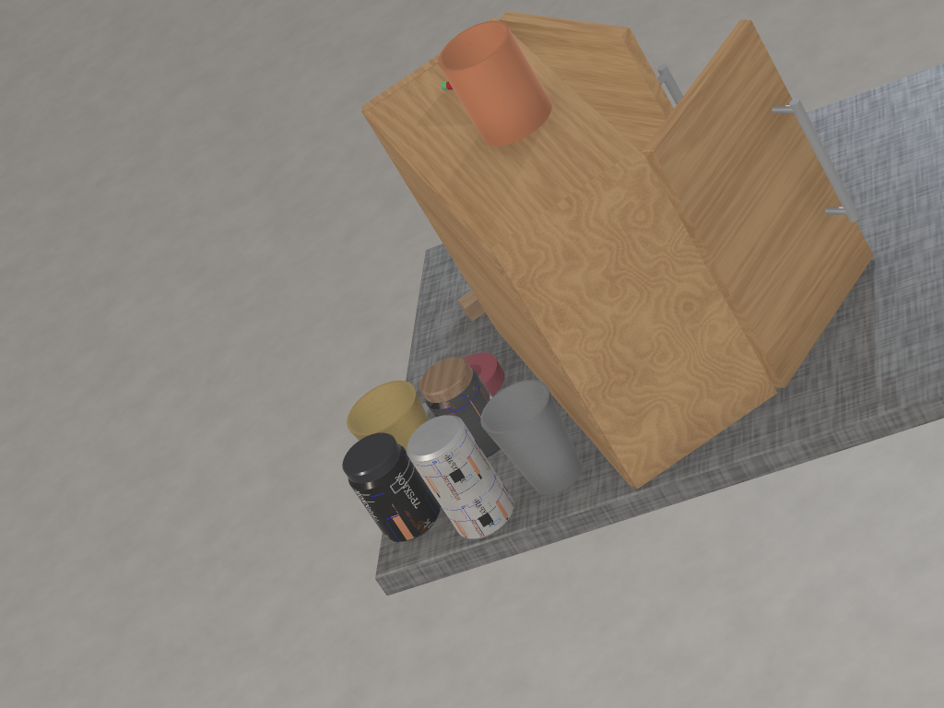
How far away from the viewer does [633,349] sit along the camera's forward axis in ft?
9.972

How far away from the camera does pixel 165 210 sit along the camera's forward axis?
19.204ft

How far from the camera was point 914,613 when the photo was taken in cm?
403.8

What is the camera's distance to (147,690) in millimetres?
4714

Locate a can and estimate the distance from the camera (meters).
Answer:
[460, 477], 3.120 meters

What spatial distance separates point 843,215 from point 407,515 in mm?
547

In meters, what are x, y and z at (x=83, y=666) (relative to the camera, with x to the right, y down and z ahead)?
(-0.609, 0.491, 4.843)

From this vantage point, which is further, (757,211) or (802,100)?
(802,100)

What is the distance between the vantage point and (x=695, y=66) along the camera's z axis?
17.504 ft

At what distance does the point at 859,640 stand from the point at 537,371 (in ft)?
3.110

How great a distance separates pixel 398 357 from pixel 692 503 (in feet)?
2.677

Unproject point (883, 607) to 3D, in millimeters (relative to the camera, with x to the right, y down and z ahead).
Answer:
(543, 334, 4076)

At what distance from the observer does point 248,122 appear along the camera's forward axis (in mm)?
5965

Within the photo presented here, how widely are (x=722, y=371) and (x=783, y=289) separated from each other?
0.347ft

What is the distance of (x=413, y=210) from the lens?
5.419 meters

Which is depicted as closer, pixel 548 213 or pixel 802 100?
pixel 548 213

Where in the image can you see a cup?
(533, 435)

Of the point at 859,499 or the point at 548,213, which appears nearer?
the point at 548,213

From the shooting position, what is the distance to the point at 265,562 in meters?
4.822
